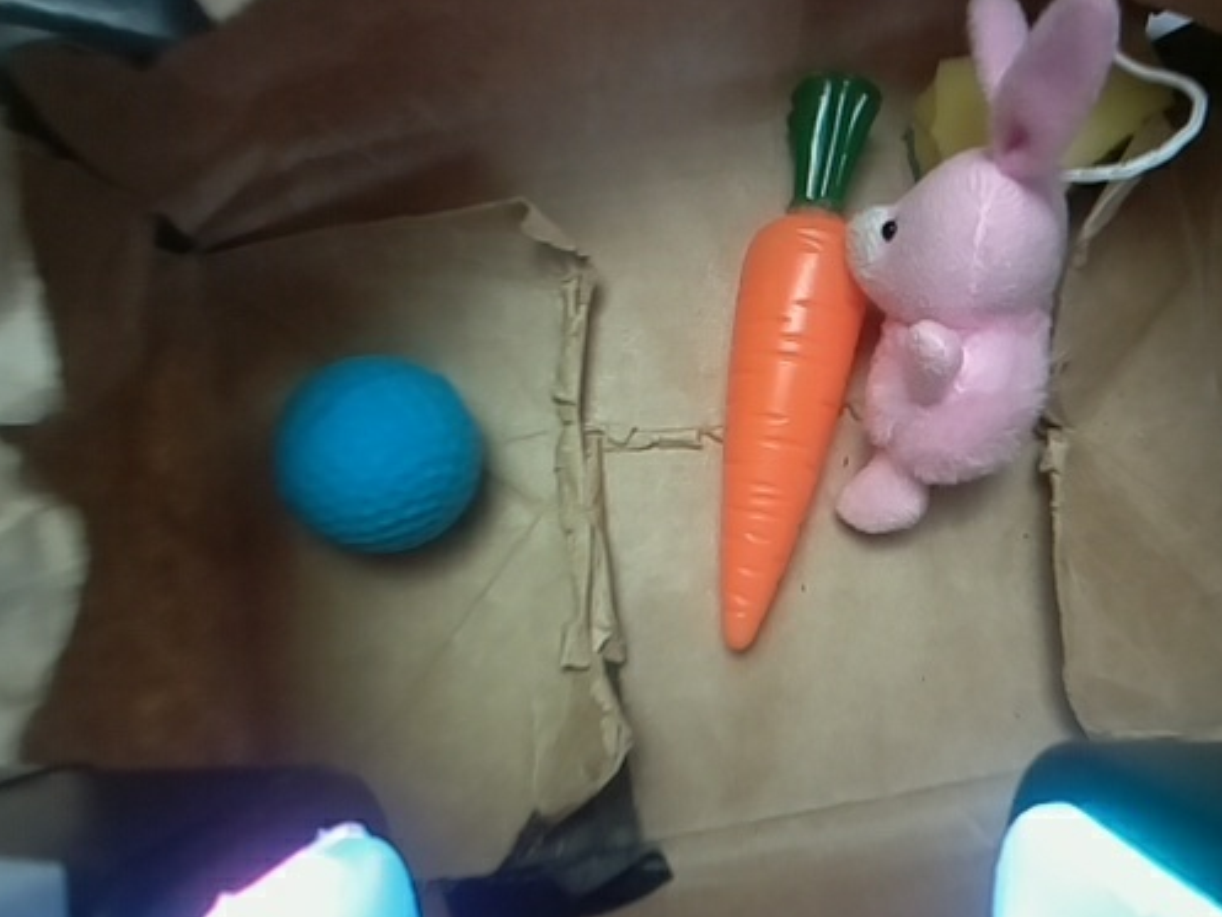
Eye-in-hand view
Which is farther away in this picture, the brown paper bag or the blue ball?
The brown paper bag
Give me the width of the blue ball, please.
About 4.1 cm
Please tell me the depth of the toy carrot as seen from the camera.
About 17.4 cm
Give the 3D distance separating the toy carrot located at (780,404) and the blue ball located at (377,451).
About 8.3 cm
